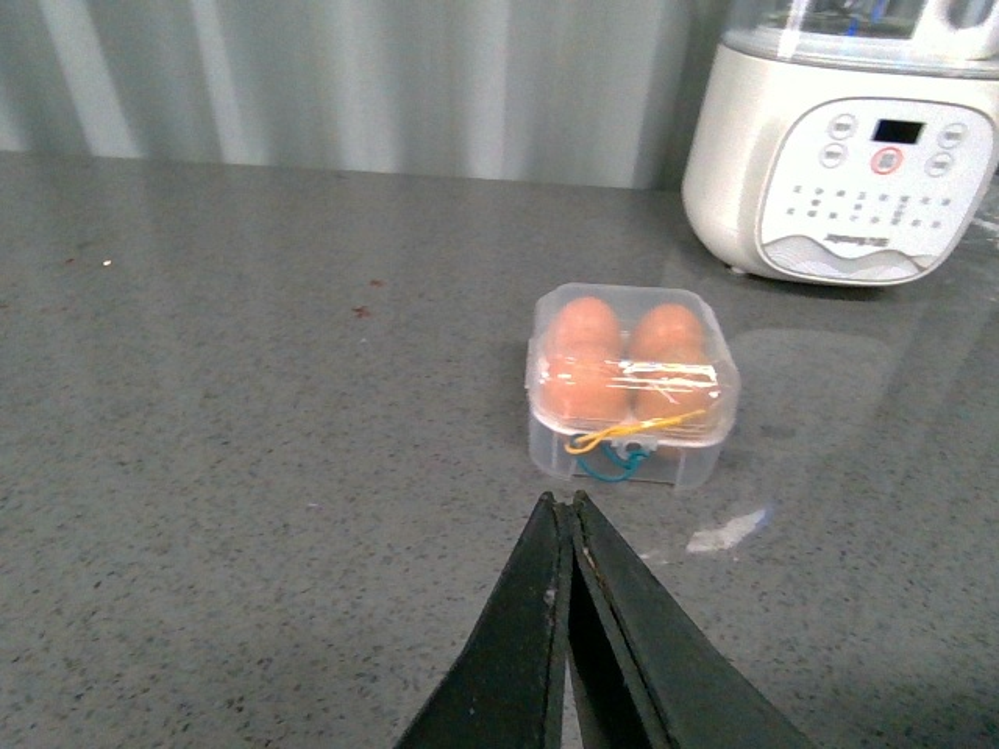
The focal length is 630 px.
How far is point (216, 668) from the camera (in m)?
0.22
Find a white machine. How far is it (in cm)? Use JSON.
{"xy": [845, 155], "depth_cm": 42.0}
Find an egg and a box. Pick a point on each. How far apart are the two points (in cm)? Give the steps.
Egg: at (667, 326), depth ~ 31.7 cm
Box: at (632, 375), depth ~ 28.9 cm
Gap across the image ~ 3.4 cm
Depth gap = 31.7 - 28.9 = 2.8 cm
Straight-line distance = sqrt(gap across the image**2 + depth gap**2) = sqrt(3.4**2 + 2.8**2) = 4.4 cm
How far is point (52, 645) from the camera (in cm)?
22.1
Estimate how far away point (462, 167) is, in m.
0.71
